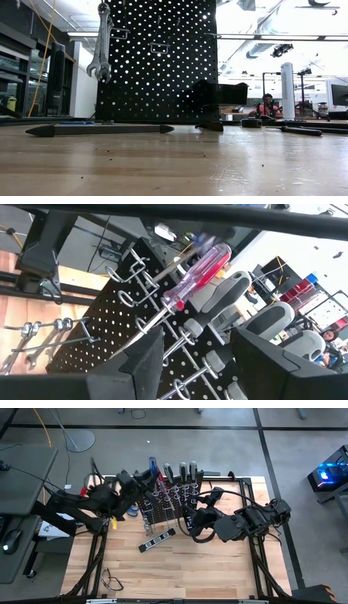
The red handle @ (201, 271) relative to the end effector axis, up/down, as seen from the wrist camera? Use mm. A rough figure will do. up: 6 millimetres
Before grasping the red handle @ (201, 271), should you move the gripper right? yes
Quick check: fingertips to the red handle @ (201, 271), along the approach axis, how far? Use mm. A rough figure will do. ~137 millimetres
